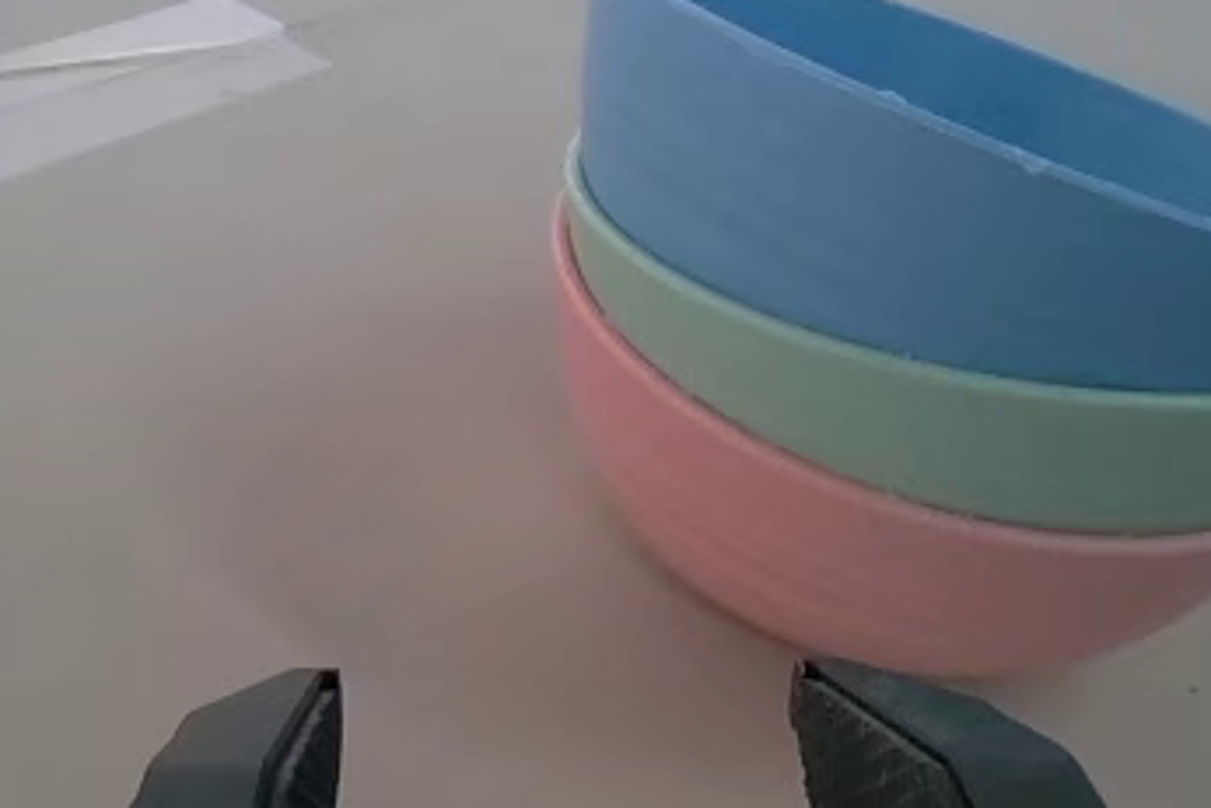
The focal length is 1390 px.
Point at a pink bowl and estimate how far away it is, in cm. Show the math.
Pixel: (831, 564)
Edges: (573, 397), (1202, 599)
Apparent span = sqrt((1202 - 573)**2 + (599 - 397)**2) = 661 px
Real span ~ 10.0 cm
Depth = focal length * real span / apparent span = 1390 * 10.0 / 661 = 21.0 cm
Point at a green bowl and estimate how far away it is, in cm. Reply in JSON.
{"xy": [1069, 459], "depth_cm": 18.2}
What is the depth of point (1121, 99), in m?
0.258
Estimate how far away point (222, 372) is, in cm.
28.2
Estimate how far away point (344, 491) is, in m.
0.258
